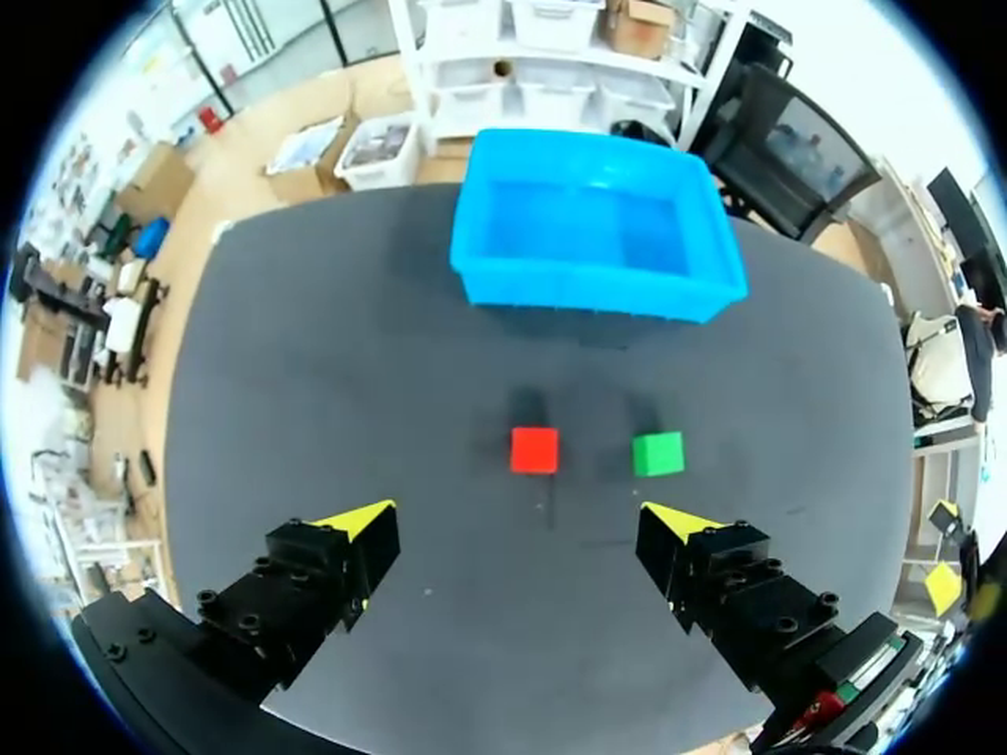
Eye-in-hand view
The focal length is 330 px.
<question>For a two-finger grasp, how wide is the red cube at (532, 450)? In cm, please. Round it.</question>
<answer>That'd be about 3cm.</answer>
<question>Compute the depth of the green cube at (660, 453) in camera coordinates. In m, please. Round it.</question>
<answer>About 0.23m.</answer>
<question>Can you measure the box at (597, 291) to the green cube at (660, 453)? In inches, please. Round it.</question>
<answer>Around 5in.</answer>
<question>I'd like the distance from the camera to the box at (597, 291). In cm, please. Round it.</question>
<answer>About 24cm from the camera.</answer>
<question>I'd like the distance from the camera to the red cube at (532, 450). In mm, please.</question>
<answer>225mm or so.</answer>
